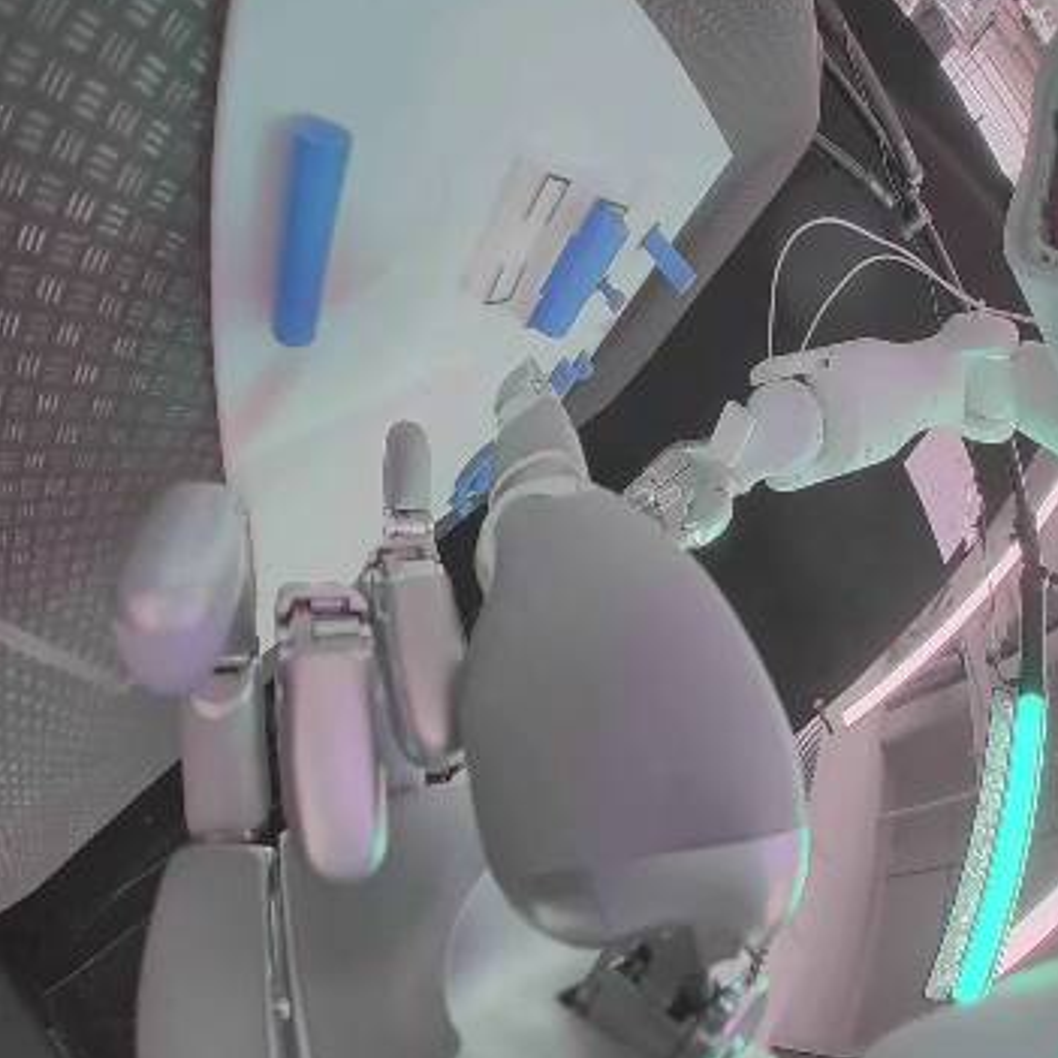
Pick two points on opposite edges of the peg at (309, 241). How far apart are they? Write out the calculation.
Real span: about 5.1 cm
Edge pixels: (299, 346), (322, 118)
Apparent span = sqrt((322 - 299)^2 + (346 - 118)^2) = 229 px
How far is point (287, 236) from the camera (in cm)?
8.4
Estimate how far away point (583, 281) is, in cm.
18.4
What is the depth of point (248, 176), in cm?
7.6
